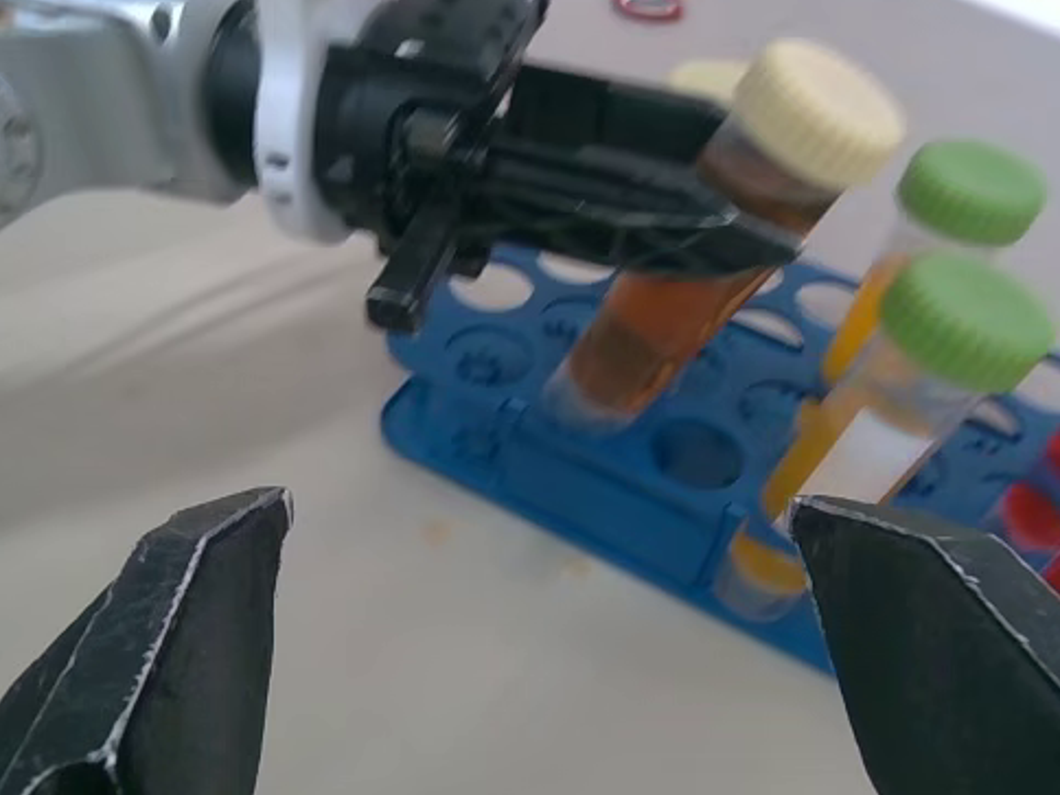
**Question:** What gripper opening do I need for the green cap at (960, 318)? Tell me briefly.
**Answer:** The width across the green cap at (960, 318) works out to 3.3 centimetres.

